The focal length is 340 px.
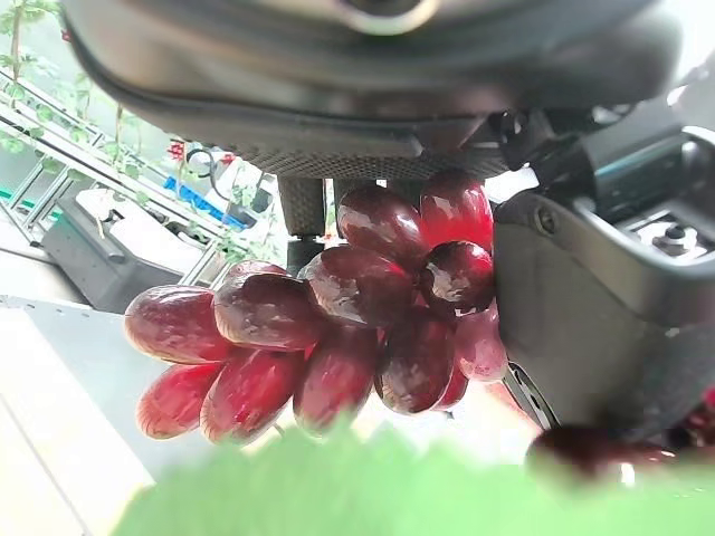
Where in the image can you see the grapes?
(336, 336)

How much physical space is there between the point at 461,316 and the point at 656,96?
0.186ft

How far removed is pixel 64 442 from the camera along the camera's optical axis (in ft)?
0.99

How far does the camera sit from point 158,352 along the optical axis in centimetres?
9.1

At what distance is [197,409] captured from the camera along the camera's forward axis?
0.315 feet

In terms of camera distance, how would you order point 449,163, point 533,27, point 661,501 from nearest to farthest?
1. point 533,27
2. point 661,501
3. point 449,163

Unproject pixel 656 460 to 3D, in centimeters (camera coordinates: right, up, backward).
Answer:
(5.4, -3.5, -6.6)

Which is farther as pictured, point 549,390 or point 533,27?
point 549,390

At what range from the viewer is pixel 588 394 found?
0.225 feet

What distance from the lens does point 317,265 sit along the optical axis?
0.09m

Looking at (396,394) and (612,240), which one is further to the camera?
(396,394)

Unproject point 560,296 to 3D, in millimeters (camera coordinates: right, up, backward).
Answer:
(35, -3, -65)

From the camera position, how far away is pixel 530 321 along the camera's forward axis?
0.08 m

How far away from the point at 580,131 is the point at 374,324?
5.8 centimetres

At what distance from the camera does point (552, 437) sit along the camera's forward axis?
0.253 ft

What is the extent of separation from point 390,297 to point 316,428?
3.9 centimetres

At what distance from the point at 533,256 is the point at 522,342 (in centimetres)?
2.5

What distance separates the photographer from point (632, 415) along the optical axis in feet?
0.21
